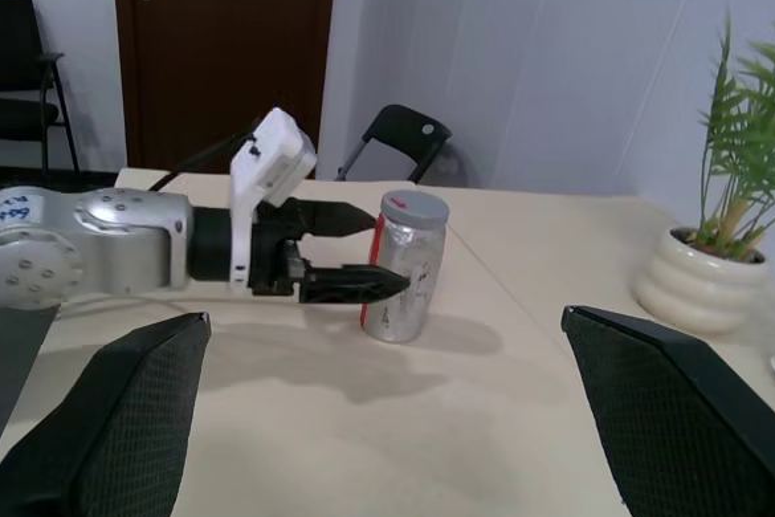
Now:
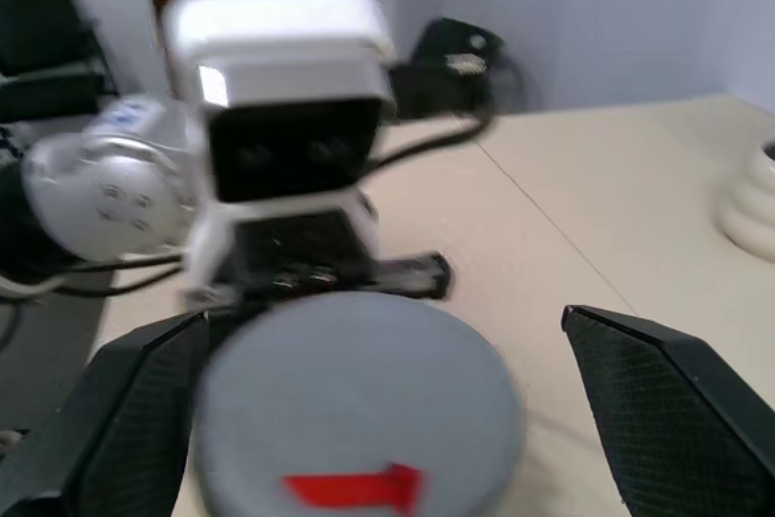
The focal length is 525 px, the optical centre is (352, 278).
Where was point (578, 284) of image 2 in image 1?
[515, 325]
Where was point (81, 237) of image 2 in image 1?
moved
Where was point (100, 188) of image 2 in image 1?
moved
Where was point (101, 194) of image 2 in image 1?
moved
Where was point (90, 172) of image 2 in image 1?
moved
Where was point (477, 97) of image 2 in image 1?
moved
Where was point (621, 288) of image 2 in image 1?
[554, 334]
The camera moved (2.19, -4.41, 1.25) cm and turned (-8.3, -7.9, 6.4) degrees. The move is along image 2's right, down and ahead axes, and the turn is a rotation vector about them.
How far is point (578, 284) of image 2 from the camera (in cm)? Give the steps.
Same point in image 1: (515, 325)
Lens distortion: small
With the camera's turn undone = (515, 325) rotated by (8.3, 7.9, -6.4) degrees = (599, 226)
Shift in y = 226 - 284 = -58 px
Pixels from centre = 226 - 278 = -52 px
Depth = (focal length * move down - pixels from centre * move ahead) / shift = (525 * (-4.41) - (-52) * 1.25) / (-58) = (-2315.25 - (-65)) / (-58) = -2250.25 / (-58) = 38.8 cm
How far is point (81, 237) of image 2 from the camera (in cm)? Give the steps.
Same point in image 1: it moved, so can't triangulate
Depth: about 21.2 cm
